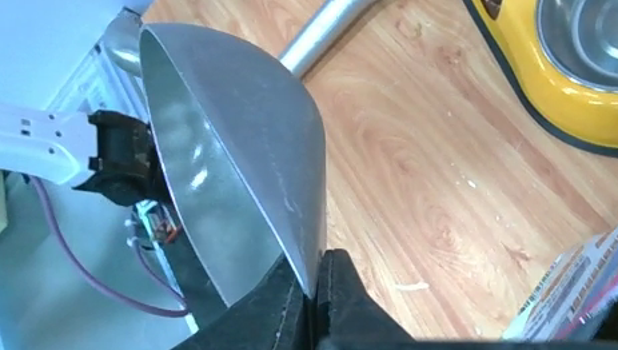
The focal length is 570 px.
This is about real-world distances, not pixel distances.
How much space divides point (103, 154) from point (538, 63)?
415 mm

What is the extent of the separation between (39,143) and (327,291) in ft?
1.64

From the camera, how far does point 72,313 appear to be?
78.7 centimetres

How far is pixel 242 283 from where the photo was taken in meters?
0.19

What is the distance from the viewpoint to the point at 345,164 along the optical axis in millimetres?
581

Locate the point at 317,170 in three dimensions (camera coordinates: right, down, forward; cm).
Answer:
(0.2, -0.1, 14.4)

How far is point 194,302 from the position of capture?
0.66m

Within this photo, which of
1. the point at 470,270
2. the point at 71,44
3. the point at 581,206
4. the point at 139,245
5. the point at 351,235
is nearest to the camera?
the point at 581,206

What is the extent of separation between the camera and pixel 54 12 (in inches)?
31.91

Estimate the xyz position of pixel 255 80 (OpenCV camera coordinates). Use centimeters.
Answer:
(-1.4, -2.5, 15.6)

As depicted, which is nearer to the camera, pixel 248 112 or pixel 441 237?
pixel 248 112

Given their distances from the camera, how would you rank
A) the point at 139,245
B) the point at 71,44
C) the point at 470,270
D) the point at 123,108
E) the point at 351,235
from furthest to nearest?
the point at 71,44, the point at 123,108, the point at 139,245, the point at 351,235, the point at 470,270

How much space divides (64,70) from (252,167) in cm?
85.0

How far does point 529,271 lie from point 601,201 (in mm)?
79

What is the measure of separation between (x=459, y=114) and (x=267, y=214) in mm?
427

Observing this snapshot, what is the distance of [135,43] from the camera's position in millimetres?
817

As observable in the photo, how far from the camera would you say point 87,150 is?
57.0cm

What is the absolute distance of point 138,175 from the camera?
601mm

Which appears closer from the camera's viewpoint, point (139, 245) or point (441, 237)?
point (441, 237)

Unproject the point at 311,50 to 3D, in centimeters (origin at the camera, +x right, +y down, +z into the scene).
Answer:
(0.4, -13.0, 60.4)

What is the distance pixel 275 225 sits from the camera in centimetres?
12.1

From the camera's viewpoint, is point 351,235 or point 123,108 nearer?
point 351,235

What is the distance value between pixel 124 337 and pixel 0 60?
16.87 inches
